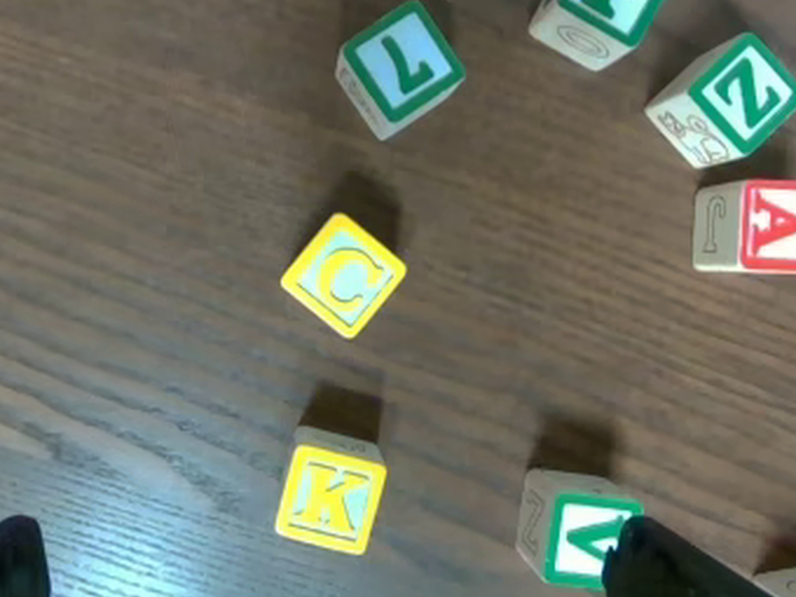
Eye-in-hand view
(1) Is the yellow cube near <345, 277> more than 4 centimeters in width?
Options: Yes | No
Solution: No
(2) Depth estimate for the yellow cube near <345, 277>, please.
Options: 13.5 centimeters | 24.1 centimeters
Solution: 24.1 centimeters
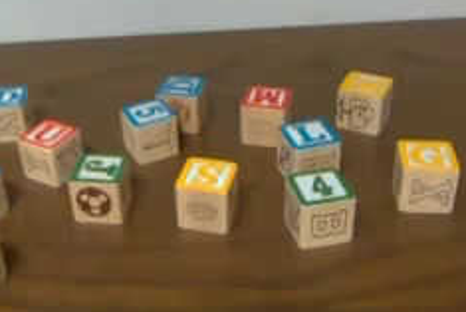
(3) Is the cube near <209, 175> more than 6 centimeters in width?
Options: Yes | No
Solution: No
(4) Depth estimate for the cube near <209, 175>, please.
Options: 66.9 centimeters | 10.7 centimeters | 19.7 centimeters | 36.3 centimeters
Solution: 36.3 centimeters
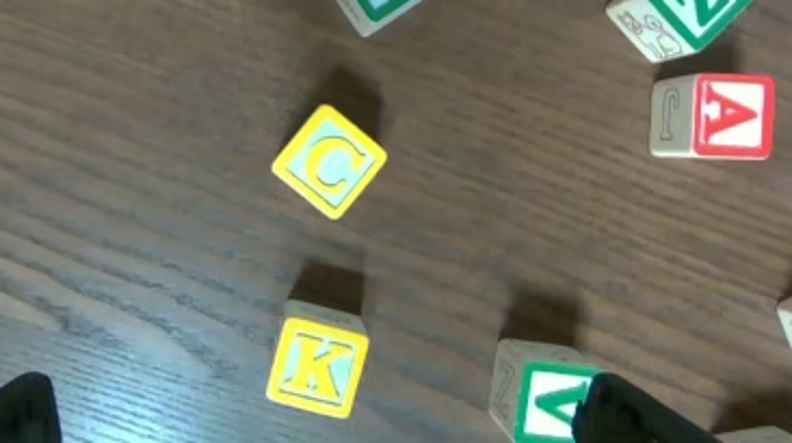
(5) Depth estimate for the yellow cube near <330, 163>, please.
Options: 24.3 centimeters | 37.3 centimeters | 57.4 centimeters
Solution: 24.3 centimeters
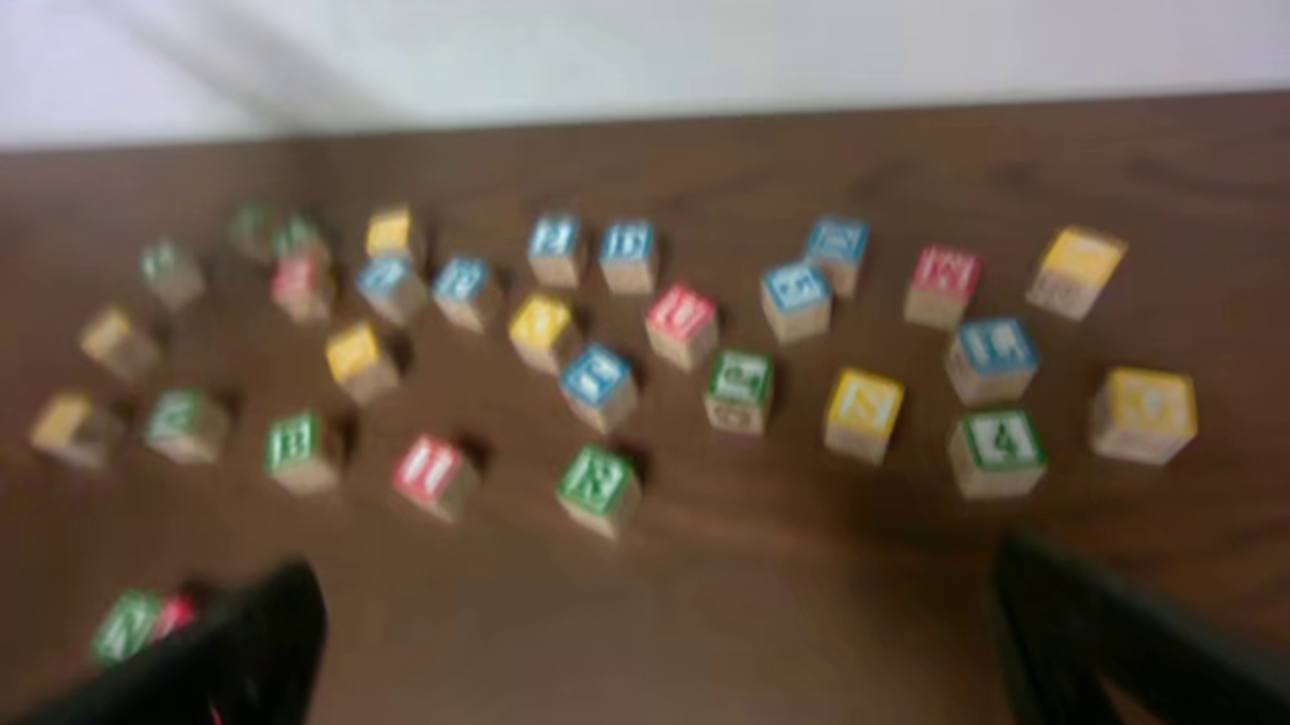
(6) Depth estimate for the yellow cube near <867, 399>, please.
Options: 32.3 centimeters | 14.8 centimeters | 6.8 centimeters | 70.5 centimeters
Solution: 32.3 centimeters
